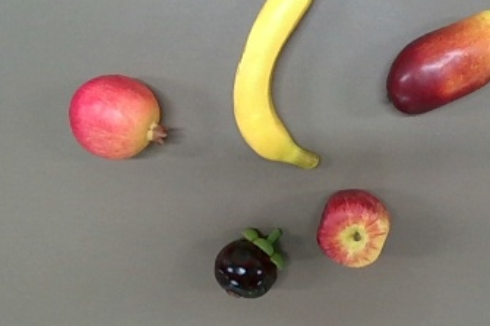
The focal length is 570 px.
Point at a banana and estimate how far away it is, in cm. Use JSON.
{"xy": [262, 129], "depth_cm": 52.2}
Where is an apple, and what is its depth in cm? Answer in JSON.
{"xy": [356, 221], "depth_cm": 51.0}
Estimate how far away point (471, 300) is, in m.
0.590
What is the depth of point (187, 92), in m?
0.548
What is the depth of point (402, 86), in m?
0.493
